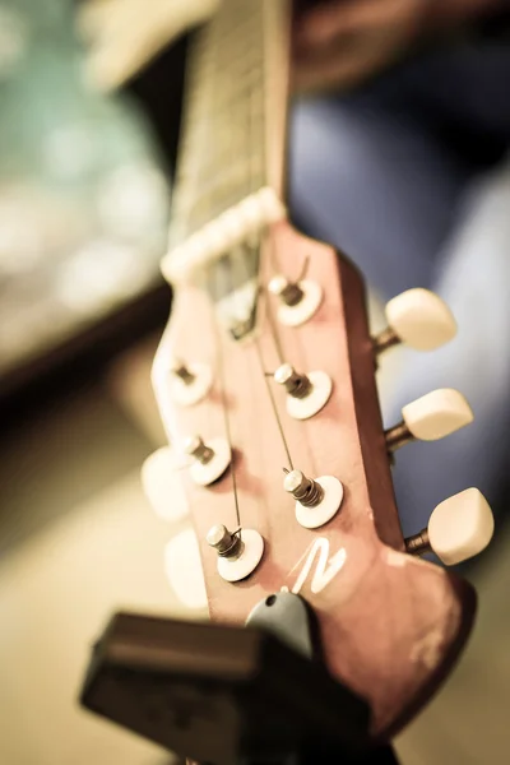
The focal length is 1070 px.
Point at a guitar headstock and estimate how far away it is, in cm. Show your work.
Pixel: (328, 448)
Endpoints: (232, 264), (408, 715)
Apparent span = sqrt((408 - 232)**2 + (715 - 264)**2) = 484 px
Actual span ~ 17.7 cm
Distance = focal length * actual span / apparent span = 1070 * 17.7 / 484 = 39.1 cm
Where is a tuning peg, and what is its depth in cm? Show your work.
Pixel: (455, 528)
Endpoints: (411, 553), (488, 505)
Apparent span = sqrt((488 - 411)**2 + (553 - 505)**2) = 91 px
Actual span ~ 3.0 cm
Distance = focal length * actual span / apparent span = 1070 * 3.0 / 91 = 35.3 cm
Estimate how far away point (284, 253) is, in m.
0.465
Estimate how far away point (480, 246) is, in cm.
56.9
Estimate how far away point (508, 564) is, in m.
0.550
